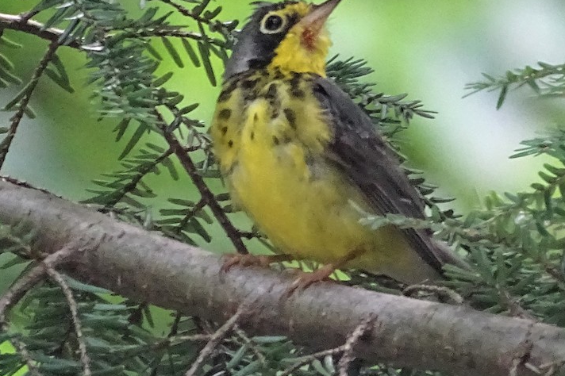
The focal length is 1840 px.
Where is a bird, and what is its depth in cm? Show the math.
Location: (312, 155)
Opposite edges: (244, 27), (401, 281)
Size in pixels = sqrt((401 - 244)^2 + (281 - 27)^2) = 299 px
Actual size ≈ 9.9 cm
Depth = focal length * actual size / size in pixels = 1840 * 9.9 / 299 = 60.9 cm
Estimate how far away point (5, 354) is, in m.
0.446
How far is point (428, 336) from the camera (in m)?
0.454
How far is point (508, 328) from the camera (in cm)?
44.3
